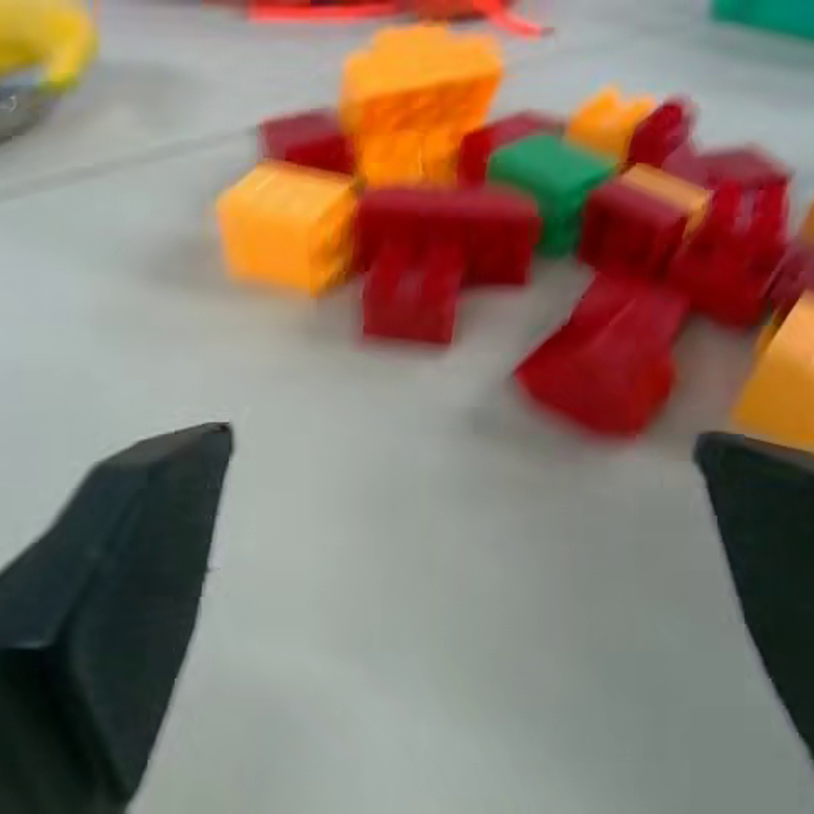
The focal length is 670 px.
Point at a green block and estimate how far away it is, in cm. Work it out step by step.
Location: (541, 165)
Edges: (490, 157), (581, 207)
Size in the image = sqrt((581 - 490)^2 + (207 - 157)^2) = 104 px
Actual size ≈ 3.8 cm
Distance from the camera = focal length * actual size / size in the image = 670 * 3.8 / 104 = 24.5 cm
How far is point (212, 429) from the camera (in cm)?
9.3
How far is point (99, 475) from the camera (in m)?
0.073
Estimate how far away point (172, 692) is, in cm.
7.6
